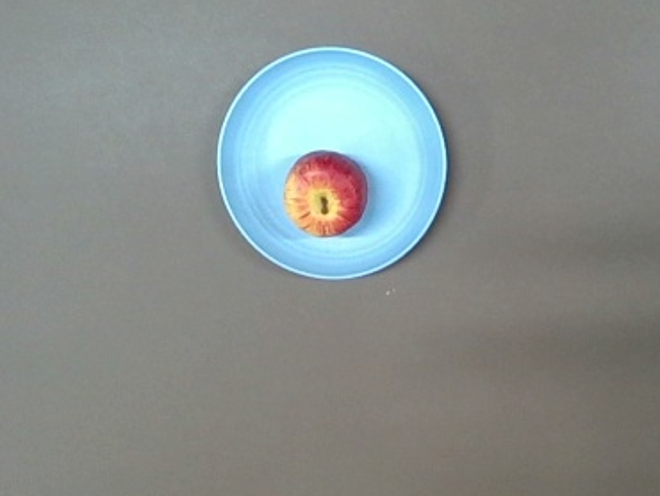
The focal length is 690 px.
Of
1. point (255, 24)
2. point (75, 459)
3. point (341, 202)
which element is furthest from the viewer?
point (75, 459)

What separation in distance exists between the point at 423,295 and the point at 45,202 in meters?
0.359

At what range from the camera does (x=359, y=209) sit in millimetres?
578

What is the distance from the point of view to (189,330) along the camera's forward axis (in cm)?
67.4

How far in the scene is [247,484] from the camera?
27.22 inches

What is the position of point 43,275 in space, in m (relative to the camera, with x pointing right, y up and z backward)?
(-0.267, -0.027, -0.686)

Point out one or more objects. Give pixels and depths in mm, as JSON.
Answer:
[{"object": "apple", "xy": [323, 193], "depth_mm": 572}, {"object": "blue plate", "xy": [382, 113], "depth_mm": 612}]

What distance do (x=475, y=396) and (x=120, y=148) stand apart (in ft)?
1.311

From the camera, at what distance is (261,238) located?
2.075 ft

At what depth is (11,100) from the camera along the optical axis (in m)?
0.664

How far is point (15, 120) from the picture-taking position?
26.23 inches

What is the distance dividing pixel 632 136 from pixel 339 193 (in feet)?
0.872

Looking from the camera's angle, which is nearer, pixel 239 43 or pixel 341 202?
pixel 341 202

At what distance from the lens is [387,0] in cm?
60.5

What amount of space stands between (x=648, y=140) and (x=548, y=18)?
138 millimetres

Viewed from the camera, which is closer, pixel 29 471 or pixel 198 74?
pixel 198 74

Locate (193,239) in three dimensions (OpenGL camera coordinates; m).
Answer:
(-0.124, 0.007, -0.660)

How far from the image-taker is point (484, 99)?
0.605 meters
